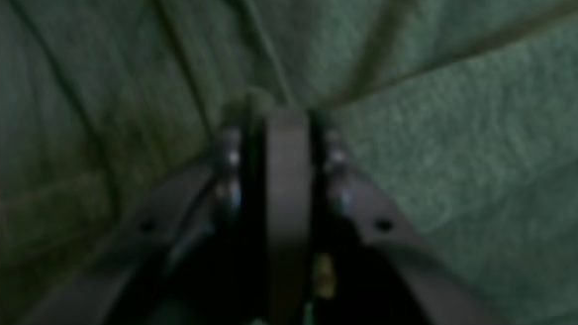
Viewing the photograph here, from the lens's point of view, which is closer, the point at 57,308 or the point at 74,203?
the point at 57,308

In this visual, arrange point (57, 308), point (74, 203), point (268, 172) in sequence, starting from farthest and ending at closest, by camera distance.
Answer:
point (74, 203) → point (268, 172) → point (57, 308)

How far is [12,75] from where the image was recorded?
17.5 centimetres

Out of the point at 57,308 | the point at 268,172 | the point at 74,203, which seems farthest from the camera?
the point at 74,203

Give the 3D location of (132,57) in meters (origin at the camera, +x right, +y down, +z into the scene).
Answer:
(-0.052, -0.035, 0.177)

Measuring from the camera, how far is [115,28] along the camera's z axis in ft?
0.581

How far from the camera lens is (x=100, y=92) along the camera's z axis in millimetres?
176

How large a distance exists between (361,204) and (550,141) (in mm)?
119

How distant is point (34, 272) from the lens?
0.174m

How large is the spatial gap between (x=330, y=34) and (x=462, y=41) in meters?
0.045

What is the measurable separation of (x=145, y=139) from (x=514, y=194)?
125mm

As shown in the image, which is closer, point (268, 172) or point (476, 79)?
point (268, 172)

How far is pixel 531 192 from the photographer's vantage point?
185 mm

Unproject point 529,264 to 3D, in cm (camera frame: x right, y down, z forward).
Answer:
(8.1, 3.4, 18.3)

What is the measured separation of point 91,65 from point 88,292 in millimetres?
123

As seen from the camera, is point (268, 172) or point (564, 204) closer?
point (268, 172)

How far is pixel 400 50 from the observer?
0.591 feet

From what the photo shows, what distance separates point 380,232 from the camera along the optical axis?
0.085 metres

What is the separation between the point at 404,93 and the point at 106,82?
0.321 feet

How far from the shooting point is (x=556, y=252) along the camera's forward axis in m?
0.185

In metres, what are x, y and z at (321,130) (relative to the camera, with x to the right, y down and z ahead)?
(0.006, -0.007, 0.110)

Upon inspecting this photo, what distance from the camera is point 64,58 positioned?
174 millimetres

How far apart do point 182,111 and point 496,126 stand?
0.104 m
